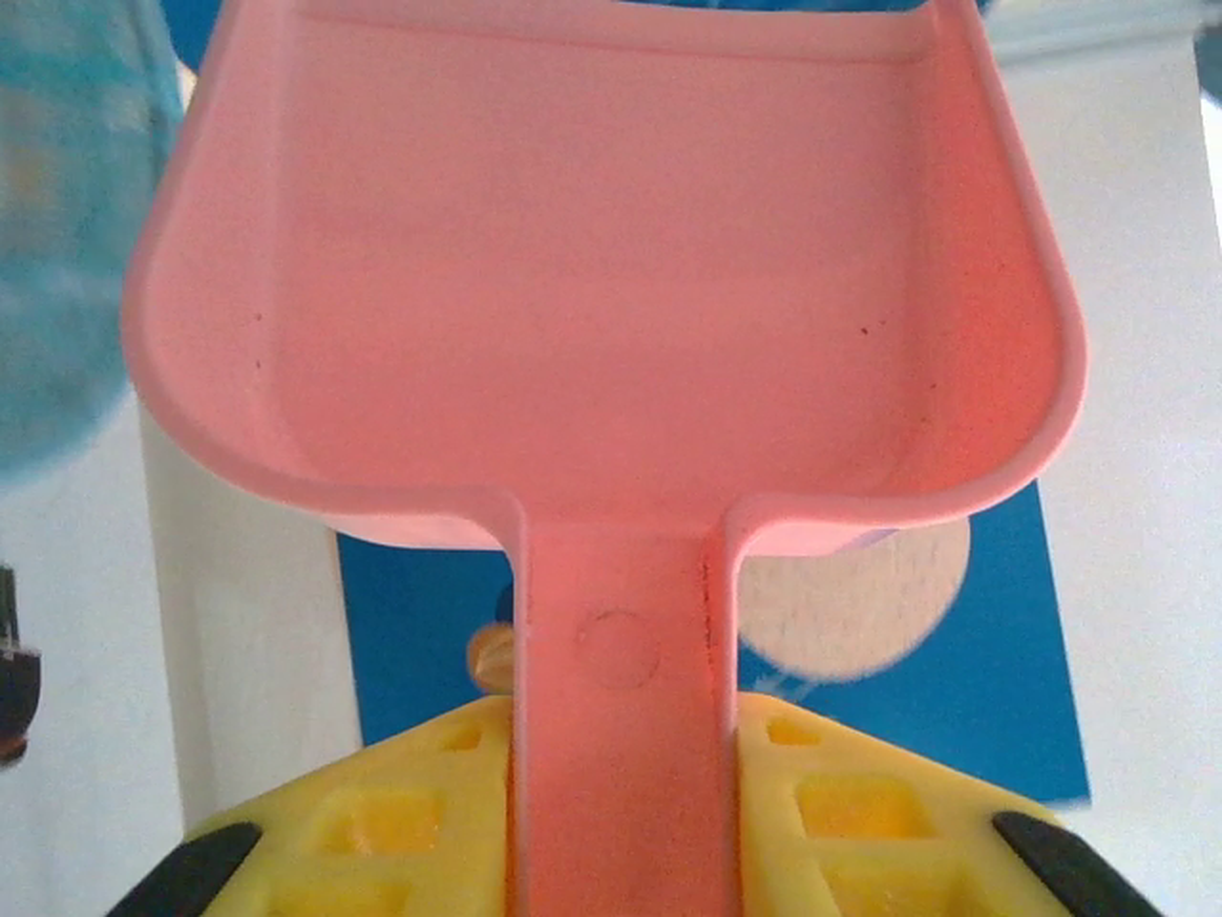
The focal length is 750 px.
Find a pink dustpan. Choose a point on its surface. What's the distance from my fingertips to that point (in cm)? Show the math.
Where the fingertips would meet: pixel (624, 737), depth: about 9.4 cm
Pink dustpan: pixel (631, 295), depth: about 14.1 cm
Ahead = object depth - fingertip depth = 14.1 - 9.4 = 4.7 cm
Right of the fingertips: about 0.2 cm
Down from the fingertips: about -6.5 cm
Straight-line distance = sqrt(ahead^2 + right^2 + down^2) = sqrt(4.7^2 + 0.2^2 + (-6.5)^2) = 8.0 cm
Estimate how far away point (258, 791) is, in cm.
66.6
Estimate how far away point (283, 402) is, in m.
0.133
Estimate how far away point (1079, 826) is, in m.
0.627
